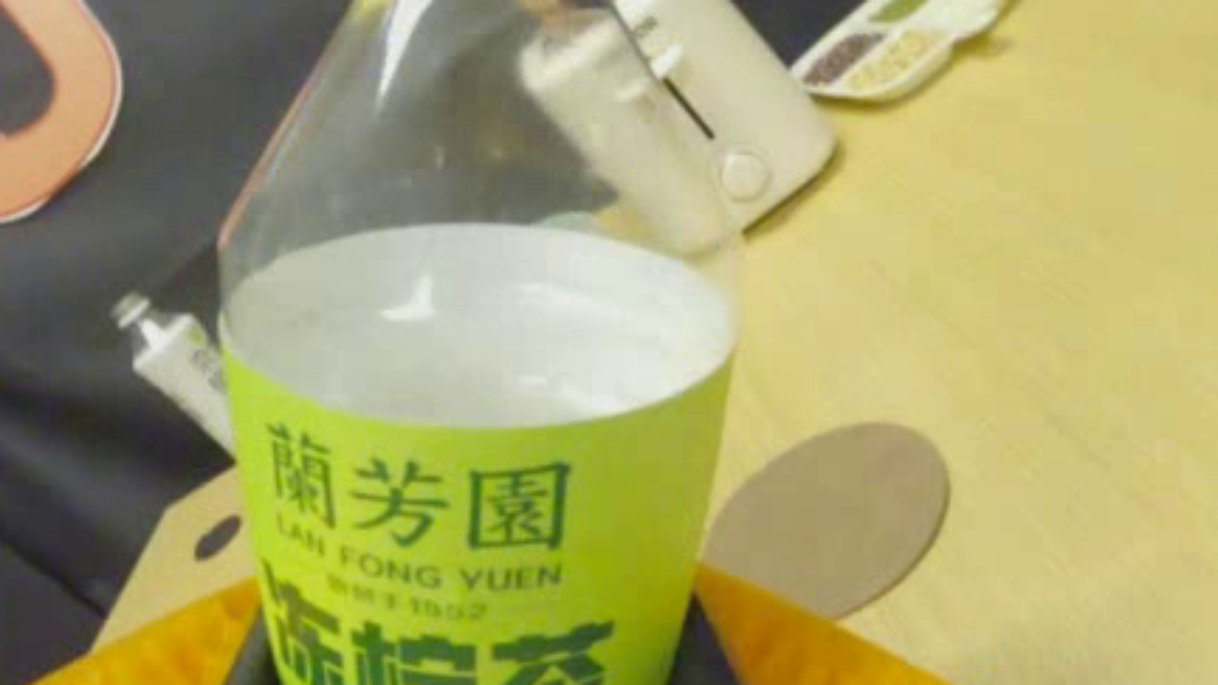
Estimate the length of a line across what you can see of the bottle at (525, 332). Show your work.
True size: about 5.6 cm
Endpoints: (224, 332), (734, 332)
Apparent size = 734 - 224 = 510 px
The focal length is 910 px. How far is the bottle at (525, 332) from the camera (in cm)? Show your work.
Distance from the camera = focal length * true size / apparent size = 910 * 5.6 / 510 = 10.0 cm
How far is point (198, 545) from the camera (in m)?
0.699
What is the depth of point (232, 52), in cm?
80.8
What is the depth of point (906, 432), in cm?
30.4
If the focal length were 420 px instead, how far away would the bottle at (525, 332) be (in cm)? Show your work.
Distance from the camera = focal length * true size / apparent size = 420 * 5.6 / 510 = 4.6 cm
